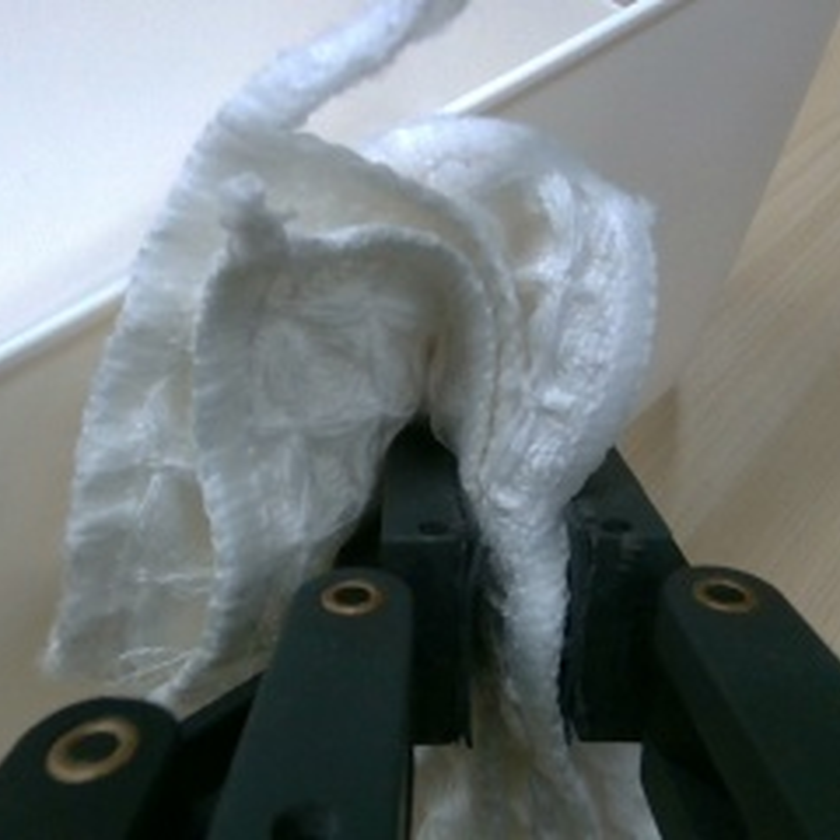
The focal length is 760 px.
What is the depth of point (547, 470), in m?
0.085
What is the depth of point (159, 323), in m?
0.085
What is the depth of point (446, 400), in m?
0.092
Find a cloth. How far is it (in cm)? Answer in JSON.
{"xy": [355, 351], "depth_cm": 8.9}
